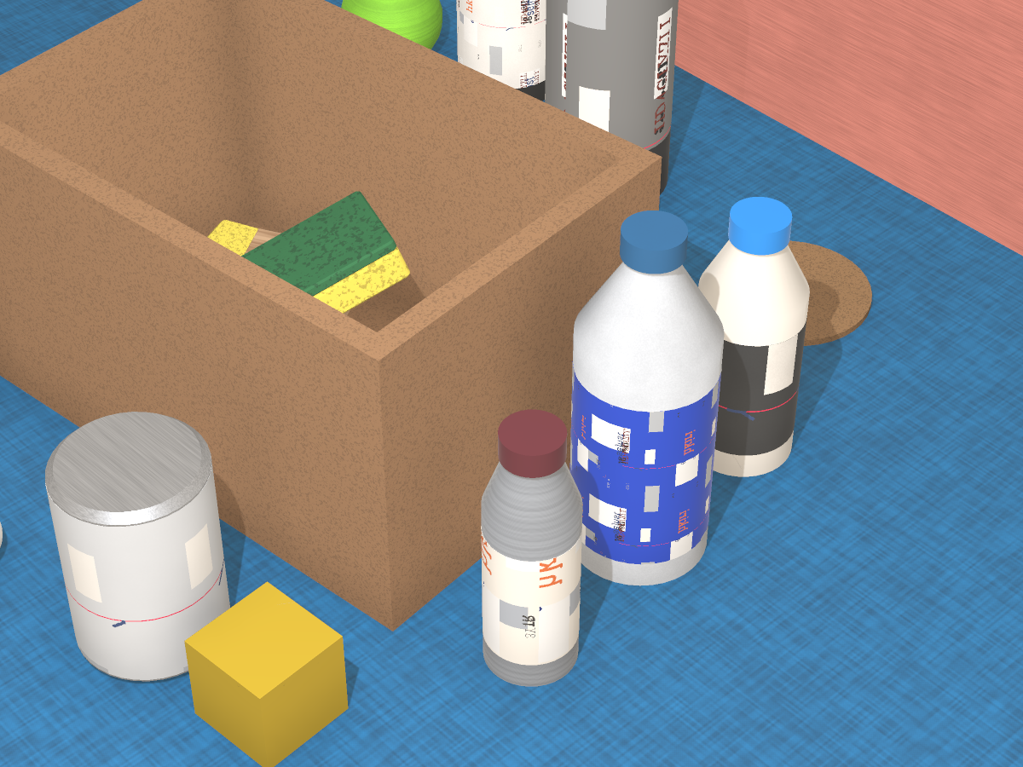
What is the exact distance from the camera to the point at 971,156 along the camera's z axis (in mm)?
1454

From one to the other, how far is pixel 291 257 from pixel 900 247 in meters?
0.380

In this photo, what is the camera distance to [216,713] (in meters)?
0.962

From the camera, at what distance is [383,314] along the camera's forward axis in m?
1.197

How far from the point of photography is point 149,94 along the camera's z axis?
3.770 ft

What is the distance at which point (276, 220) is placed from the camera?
1.247 metres

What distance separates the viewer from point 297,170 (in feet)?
3.959

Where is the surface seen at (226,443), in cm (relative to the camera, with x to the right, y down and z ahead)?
(-13.9, 2.9, 103.3)

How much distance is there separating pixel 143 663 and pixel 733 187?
1.655ft

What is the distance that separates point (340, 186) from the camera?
1.187 m

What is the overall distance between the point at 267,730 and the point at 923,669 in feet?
1.014

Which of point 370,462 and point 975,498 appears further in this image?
point 975,498

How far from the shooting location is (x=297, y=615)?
959mm

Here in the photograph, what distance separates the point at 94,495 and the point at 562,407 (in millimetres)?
245

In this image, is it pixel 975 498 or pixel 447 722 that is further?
pixel 975 498

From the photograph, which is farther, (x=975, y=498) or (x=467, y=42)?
(x=467, y=42)

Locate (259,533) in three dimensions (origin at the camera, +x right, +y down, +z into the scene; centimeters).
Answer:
(-12.5, 7.5, 105.8)

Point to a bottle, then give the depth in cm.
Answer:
[531,553], 93.5 cm
